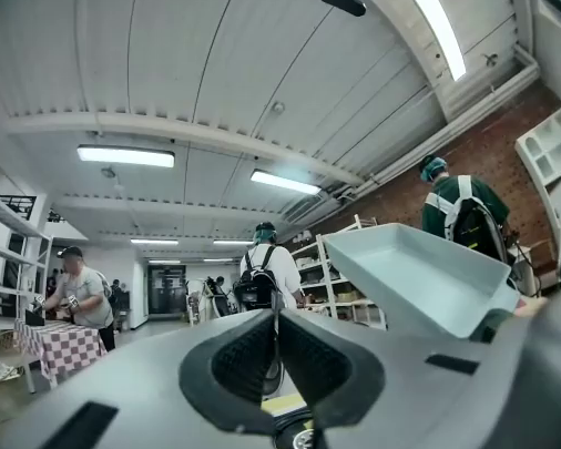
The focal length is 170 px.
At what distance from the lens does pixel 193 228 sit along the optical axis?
14.482 ft

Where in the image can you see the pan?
[416, 278]

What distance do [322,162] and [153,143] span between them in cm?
256.5

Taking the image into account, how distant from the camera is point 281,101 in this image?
164.5 centimetres

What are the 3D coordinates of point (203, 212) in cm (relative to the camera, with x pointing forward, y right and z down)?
(348.9, -171.0, -27.4)

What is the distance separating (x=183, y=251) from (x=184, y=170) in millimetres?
3384

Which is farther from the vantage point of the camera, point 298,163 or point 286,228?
point 286,228

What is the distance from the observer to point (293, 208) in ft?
13.300

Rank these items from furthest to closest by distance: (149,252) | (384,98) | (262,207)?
(149,252) > (262,207) > (384,98)

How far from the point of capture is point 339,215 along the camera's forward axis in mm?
3909

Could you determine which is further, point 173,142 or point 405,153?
point 405,153

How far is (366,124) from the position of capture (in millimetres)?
2055

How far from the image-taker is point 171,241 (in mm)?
3931

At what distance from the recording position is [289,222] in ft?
14.372

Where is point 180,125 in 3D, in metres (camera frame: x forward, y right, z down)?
(1.559, -1.133, -1.131)

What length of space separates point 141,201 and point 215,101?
2658 millimetres

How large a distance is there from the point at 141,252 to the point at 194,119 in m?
5.077

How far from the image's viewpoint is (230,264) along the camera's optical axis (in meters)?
5.619
